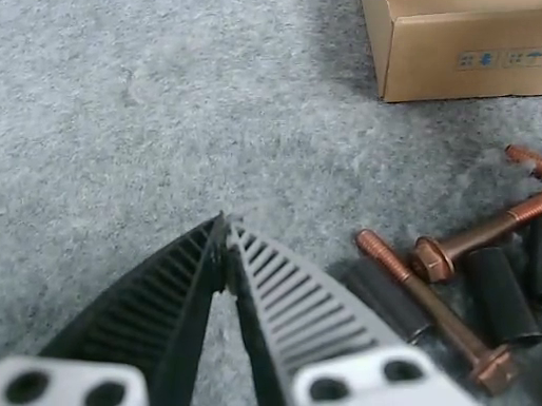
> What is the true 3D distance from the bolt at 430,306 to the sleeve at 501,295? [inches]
1.0
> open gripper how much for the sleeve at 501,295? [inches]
0.6
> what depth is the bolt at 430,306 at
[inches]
7.1
